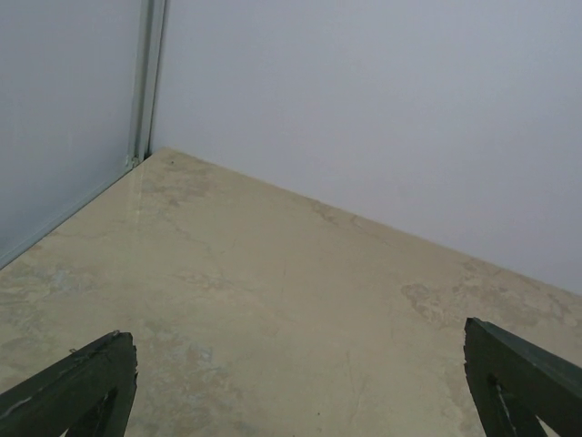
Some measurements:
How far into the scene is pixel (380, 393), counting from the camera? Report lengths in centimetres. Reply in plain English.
36.4 centimetres from the camera.

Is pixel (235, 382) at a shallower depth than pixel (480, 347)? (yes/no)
no

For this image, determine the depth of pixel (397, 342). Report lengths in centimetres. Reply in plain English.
I'd say 42.9 centimetres.

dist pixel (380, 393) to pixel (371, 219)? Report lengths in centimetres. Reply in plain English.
Looks like 35.6 centimetres.

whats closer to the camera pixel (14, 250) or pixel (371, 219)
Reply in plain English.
It looks like pixel (14, 250) is nearer.

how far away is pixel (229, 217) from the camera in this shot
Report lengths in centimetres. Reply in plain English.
I'd say 53.1 centimetres.

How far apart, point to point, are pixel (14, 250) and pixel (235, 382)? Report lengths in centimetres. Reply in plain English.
Straight line: 28.4 centimetres.

